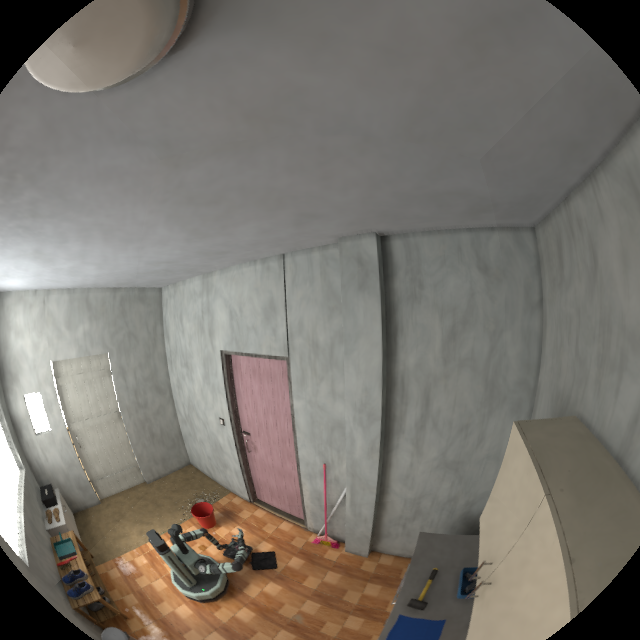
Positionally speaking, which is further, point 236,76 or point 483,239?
point 483,239

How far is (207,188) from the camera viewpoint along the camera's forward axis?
0.67 m

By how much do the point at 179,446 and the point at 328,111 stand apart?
13.822 ft

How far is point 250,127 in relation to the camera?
0.41m

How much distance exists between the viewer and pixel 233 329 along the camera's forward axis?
2115 millimetres

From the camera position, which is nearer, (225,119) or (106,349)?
(225,119)

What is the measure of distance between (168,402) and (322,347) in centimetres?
280.4

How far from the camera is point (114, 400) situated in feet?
7.17

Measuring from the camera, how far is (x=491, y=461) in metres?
1.09

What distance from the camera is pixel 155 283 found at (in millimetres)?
2484

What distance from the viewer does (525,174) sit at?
482 mm

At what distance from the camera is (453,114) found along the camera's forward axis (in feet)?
1.10

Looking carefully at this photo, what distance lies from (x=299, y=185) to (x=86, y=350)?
3125mm

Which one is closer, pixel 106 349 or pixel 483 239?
pixel 483 239

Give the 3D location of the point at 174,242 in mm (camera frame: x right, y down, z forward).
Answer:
(-866, -461, 1169)

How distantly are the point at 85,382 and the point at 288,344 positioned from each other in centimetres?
277.0

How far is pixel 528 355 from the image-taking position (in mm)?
999

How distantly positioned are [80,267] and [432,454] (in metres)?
2.96

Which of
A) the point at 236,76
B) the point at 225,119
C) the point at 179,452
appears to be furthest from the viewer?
the point at 179,452

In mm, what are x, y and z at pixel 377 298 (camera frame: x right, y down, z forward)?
(334, -125, 1341)

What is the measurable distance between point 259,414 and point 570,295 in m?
2.58

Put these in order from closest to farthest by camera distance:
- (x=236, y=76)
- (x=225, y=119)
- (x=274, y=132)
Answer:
(x=236, y=76) → (x=225, y=119) → (x=274, y=132)

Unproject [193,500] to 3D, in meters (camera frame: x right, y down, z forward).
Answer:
(-1.709, 2.438, 2.205)
